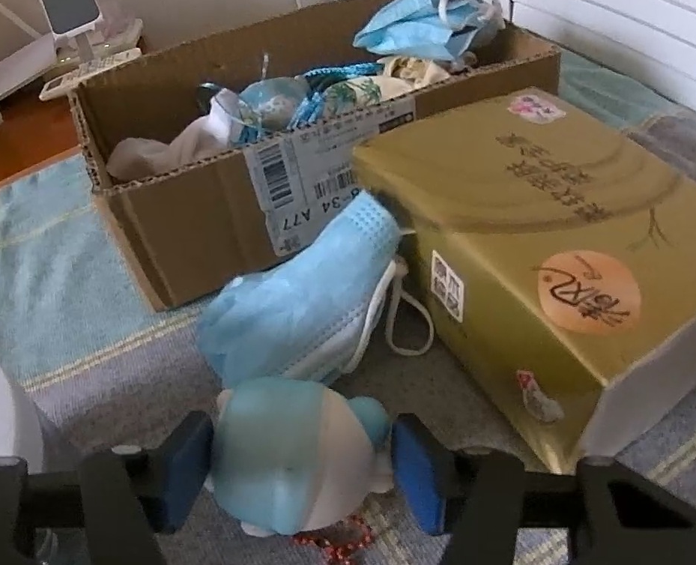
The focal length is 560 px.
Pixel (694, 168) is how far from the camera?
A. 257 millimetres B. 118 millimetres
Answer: A
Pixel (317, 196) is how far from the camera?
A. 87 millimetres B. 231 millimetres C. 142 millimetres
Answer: B
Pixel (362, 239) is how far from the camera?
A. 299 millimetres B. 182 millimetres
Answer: B
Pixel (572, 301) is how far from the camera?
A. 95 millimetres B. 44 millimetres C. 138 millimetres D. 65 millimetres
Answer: C
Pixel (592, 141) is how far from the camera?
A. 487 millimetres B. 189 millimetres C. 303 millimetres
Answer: B
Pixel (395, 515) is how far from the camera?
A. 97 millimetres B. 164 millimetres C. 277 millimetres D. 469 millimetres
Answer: B
